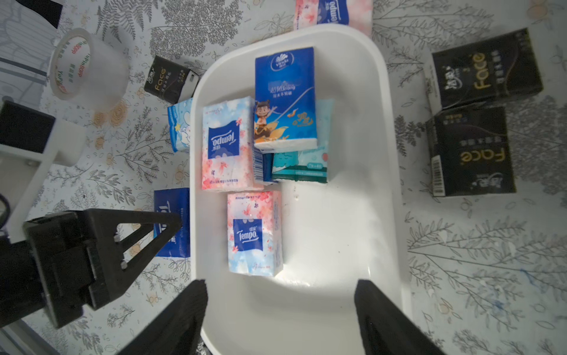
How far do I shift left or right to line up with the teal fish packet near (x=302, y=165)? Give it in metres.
0.018m right to line up with the teal fish packet near (x=302, y=165).
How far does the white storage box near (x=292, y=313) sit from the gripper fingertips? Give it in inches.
Around 5.2in to the white storage box near (x=292, y=313).
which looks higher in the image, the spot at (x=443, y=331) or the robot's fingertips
In the image, the robot's fingertips appear higher than the spot at (x=443, y=331).
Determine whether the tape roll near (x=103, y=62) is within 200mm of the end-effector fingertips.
no
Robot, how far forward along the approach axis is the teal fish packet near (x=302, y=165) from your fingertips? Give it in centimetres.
10.3cm in the pointing direction.
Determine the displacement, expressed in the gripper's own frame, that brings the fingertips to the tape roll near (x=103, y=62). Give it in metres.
The hand-frame displacement from the fingertips to the tape roll near (x=103, y=62) is 0.250m left, 0.099m up and 0.249m forward.
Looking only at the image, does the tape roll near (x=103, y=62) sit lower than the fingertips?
No.
